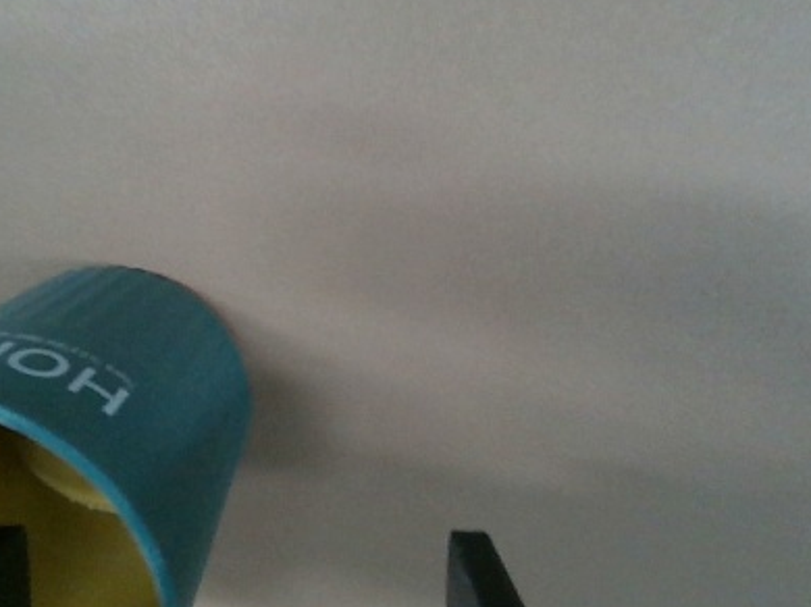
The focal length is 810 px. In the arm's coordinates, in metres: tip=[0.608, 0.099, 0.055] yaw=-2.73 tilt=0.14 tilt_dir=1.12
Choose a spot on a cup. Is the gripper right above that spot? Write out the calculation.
Cup: pixel (98, 383)
Going straight down, the gripper lands at: (281, 430)
Error right in the image ≈ -0.024 m
Error up in the image ≈ 0.040 m
Image right, in the arm's axes = (cos(yaw), sin(yaw)) = (cos(-2.73), sin(-2.73)) = (-0.916, -0.400)
Image up, in the arm's axes = (-sin(yaw), cos(yaw)) = (0.400, -0.916)
Move = error right × image right + error up × image up = -0.024 × (-0.916, -0.400) + 0.040 × (0.400, -0.916) = (0.038, -0.027) m
Target = tip + move = (0.608, 0.099) + (0.038, -0.027) = (0.646, 0.072) m
Length of the move = √(0.038² + (-0.027)²) = 0.047 m
Lined up (within 0.02 m)? 0.047 ≥ 0.02, so no
